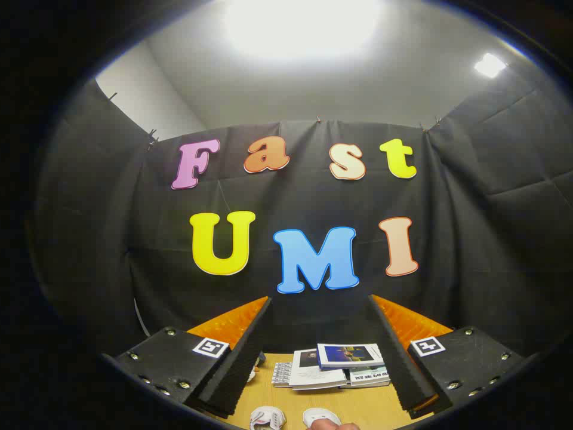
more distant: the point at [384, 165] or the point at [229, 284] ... point at [384, 165]
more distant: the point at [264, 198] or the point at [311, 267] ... point at [264, 198]
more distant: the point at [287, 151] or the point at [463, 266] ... point at [287, 151]
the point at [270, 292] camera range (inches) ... 30.0
